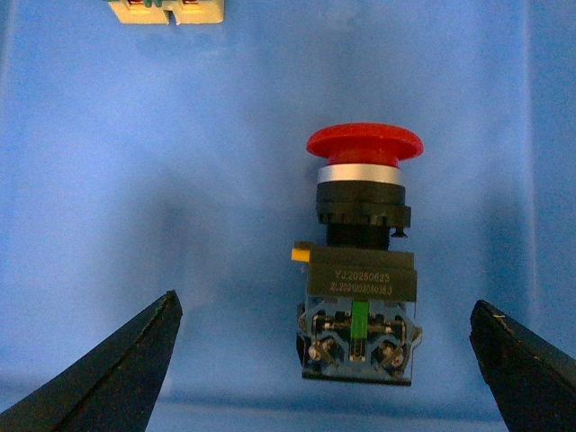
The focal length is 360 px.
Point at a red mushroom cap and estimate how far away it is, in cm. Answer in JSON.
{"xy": [364, 143], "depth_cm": 10.4}
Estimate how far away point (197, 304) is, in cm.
13.2
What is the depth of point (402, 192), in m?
0.108
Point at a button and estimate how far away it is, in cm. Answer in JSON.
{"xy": [360, 261], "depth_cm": 10.2}
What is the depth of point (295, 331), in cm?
13.0
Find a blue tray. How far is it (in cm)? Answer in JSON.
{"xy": [134, 180], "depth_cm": 13.9}
